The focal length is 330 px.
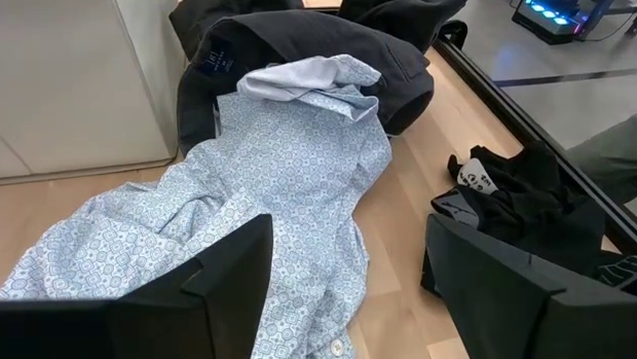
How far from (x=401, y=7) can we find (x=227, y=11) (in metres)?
0.223

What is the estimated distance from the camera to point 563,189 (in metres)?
0.314

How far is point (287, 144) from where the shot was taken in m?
0.309

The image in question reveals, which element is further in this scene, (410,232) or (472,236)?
(410,232)

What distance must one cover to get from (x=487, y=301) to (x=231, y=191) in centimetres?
24.0

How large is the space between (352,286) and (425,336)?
7.2 centimetres

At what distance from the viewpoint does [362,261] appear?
0.945 ft

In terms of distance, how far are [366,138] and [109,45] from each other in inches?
9.19

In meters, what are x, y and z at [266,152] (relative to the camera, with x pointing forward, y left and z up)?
(0.310, 0.048, 0.025)

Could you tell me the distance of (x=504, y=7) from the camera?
2929mm

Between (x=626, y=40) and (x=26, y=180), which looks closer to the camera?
(x=26, y=180)

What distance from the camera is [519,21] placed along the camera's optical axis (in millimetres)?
2720

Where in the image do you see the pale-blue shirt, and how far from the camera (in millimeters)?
[289,187], 298 millimeters

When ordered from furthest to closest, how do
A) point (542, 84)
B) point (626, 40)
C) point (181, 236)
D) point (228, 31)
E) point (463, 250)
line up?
point (626, 40)
point (542, 84)
point (228, 31)
point (181, 236)
point (463, 250)

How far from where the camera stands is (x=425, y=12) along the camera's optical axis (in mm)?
394

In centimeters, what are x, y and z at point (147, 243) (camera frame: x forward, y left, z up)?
(23.5, 12.1, -4.5)

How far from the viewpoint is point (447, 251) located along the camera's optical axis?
0.299 ft

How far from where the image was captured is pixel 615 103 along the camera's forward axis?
6.754 feet
